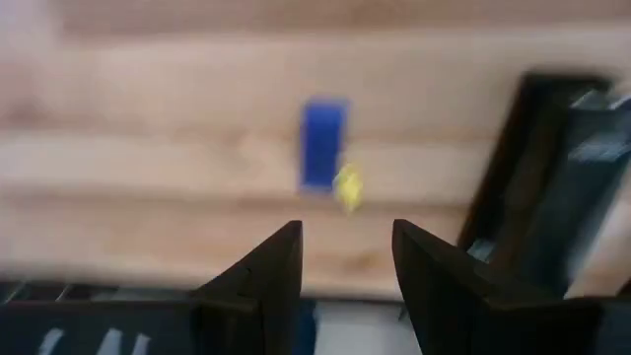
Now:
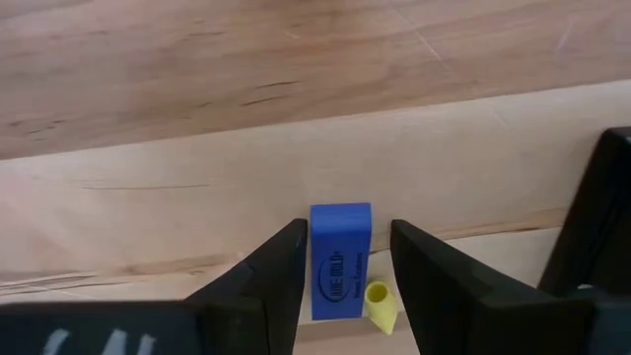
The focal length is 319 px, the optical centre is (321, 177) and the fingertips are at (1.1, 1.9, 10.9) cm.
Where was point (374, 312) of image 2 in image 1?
[342, 190]
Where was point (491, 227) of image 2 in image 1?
[434, 138]
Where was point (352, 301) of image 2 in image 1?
[327, 177]
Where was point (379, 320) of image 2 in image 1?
[345, 197]
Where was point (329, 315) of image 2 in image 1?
[312, 182]
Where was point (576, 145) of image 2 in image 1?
[499, 81]
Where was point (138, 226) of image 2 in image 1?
[186, 103]
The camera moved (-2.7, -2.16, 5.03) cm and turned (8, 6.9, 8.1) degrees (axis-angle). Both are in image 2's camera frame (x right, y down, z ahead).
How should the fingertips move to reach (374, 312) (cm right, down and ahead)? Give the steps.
In image 1: (342, 190)
Lens distortion: small
Without the rotation = (342, 190) rotated by (-8, -6.9, -8.1) degrees = (308, 235)
Shift in y = 235 - 312 = -77 px
Pixels from centre = 235 - 177 = 58 px
Depth = (focal length * move down - pixels from centre * move ahead) / shift = (319 * (-2.16) - 58 * 5.03) / (-77) = (-689.04 - 291.74) / (-77) = -980.78 / (-77) = 12.7 cm
Right of the camera = (x - centre x) * depth / focal length = (374 - 321) * 12.7 / 319 = 2.1 cm
Down from the camera = (y - centre y) * depth / focal length = (312 - 177) * 12.7 / 319 = 5.4 cm
Offset = (right, down, depth) - fingertips = (2.1, 5.4, 12.7) - (1.1, 1.9, 10.9) = (1.0, 3.5, 1.8) cm
Between the fingers? no
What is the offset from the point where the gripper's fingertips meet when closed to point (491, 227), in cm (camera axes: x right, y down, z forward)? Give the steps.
In image 1: (434, 138)
Lens distortion: small
Without the rotation = (434, 138) rotated by (-8, -6.9, -8.1) degrees = (388, 171)
Shift in x = 388 - 491 = -103 px
Pixels from centre = 388 - 321 = 67 px
Depth = (focal length * move right - pixels from centre * move ahead) / shift = (319 * (-2.7) - 67 * 5.03) / (-103) = (-861.3 - 337.01) / (-103) = -1198.31 / (-103) = 11.6 cm
Right of the camera = (x - centre x) * depth / focal length = (491 - 321) * 11.6 / 319 = 6.2 cm
Down from the camera = (y - centre y) * depth / focal length = (227 - 177) * 11.6 / 319 = 1.8 cm
Offset = (right, down, depth) - fingertips = (6.2, 1.8, 11.6) - (1.1, 1.9, 10.9) = (5.1, -0.1, 0.7) cm
Between the fingers? no
